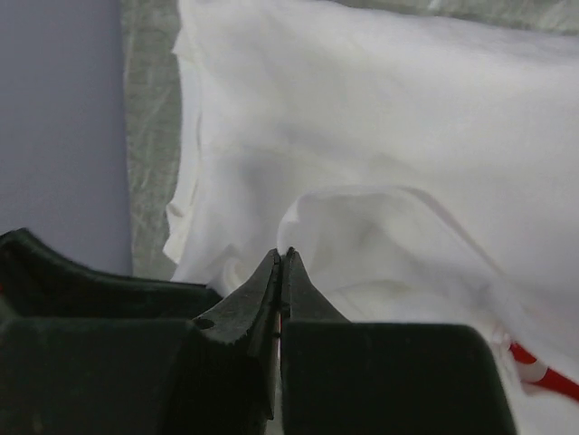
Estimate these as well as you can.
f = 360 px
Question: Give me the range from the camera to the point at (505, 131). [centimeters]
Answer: 14.2

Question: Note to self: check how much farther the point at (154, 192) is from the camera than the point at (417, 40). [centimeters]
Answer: 23.3

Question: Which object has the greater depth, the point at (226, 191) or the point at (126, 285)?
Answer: point at (226, 191)

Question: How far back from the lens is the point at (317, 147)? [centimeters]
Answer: 21.8

